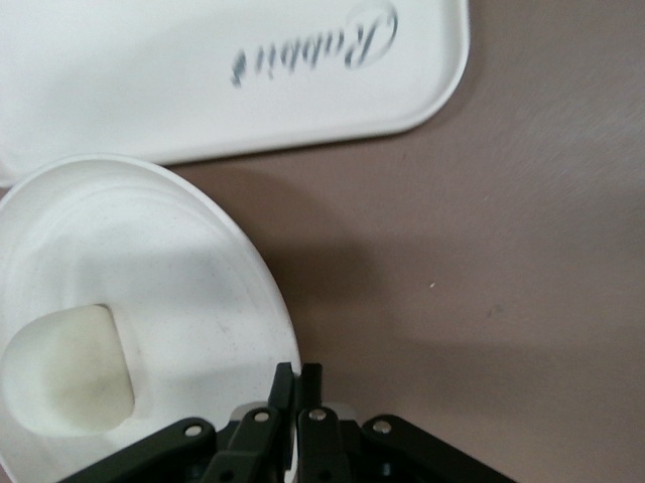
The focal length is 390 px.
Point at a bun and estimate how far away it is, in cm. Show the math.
Position in the image: (71, 373)
Edge pixels: (48, 315), (78, 435)
Size in pixels = sqrt((78 - 48)^2 + (435 - 315)^2) = 124 px
True size ≈ 5.7 cm
Depth = focal length * true size / size in pixels = 390 * 5.7 / 124 = 17.9 cm
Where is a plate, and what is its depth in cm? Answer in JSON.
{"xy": [151, 242], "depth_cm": 19.6}
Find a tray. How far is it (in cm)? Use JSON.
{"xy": [202, 70], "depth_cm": 20.1}
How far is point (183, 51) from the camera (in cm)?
20.3
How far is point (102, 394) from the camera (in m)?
0.19
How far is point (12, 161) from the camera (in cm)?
24.3
